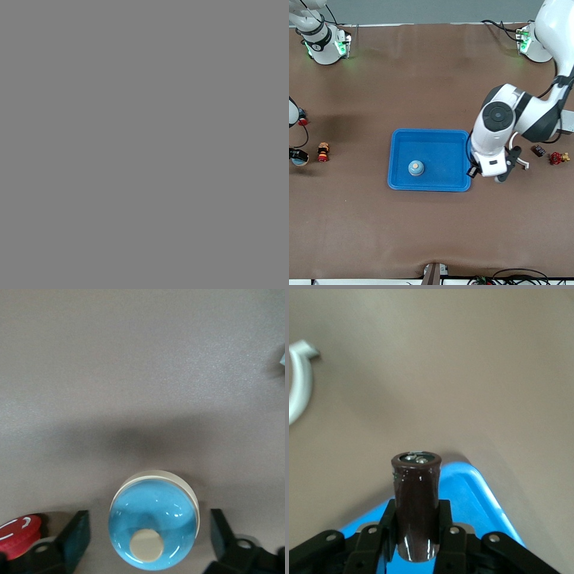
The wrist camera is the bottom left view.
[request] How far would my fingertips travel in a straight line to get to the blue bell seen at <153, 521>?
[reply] 1.3 in
